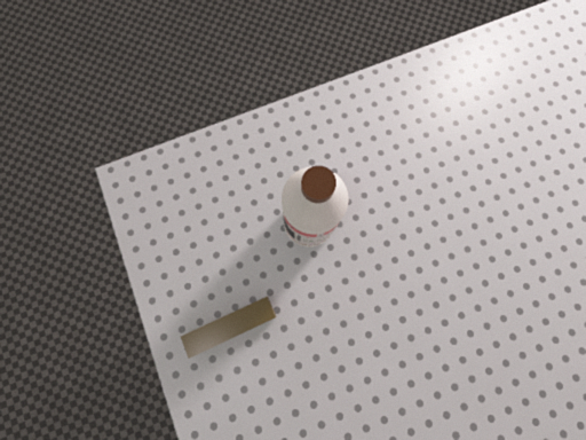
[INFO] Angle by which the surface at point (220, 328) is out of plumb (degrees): 90
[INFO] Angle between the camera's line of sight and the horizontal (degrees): 78
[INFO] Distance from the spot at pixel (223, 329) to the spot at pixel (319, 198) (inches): 8.4
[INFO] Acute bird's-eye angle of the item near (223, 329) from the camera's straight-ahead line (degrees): 64
